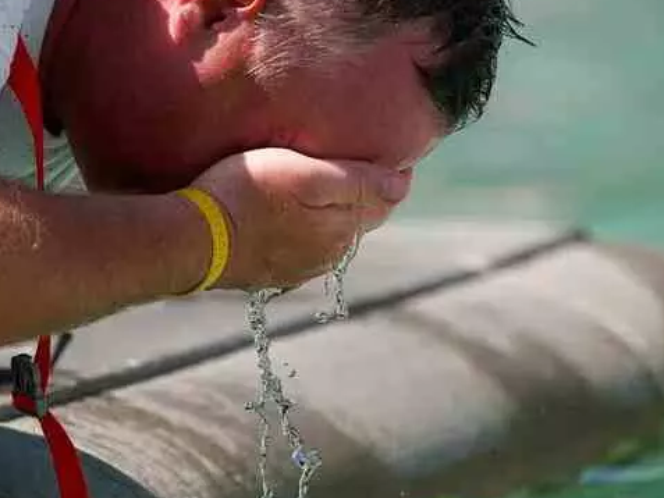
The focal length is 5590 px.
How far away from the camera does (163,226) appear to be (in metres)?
6.06

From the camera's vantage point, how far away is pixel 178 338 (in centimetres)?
913

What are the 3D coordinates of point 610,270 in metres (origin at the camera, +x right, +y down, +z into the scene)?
(0.57, 0.04, 11.41)

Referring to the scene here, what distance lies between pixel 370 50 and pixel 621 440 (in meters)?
3.78

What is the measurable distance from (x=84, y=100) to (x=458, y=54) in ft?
1.52

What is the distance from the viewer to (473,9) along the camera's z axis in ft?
20.7

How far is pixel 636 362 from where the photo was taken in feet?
34.4

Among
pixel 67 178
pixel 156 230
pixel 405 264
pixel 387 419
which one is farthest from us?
pixel 405 264

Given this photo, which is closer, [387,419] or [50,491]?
[50,491]

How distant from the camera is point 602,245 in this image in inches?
467

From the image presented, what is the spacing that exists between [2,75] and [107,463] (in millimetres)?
1680

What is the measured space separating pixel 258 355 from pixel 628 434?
82.4 inches

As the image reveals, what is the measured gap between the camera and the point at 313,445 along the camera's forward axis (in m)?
8.40

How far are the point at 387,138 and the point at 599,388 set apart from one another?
147 inches

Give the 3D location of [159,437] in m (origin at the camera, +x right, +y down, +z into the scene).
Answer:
(-0.24, 0.27, 7.89)

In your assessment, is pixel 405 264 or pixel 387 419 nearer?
pixel 387 419

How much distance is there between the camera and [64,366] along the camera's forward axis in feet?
28.1

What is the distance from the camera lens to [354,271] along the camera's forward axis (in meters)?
10.8

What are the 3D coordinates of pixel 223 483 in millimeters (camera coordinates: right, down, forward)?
(-152, 328, 7808)

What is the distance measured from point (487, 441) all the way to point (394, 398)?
21cm

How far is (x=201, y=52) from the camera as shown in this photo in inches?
248

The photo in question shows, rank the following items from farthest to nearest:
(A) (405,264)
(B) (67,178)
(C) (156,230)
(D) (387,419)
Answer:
(A) (405,264), (D) (387,419), (B) (67,178), (C) (156,230)

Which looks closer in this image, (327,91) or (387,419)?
(327,91)
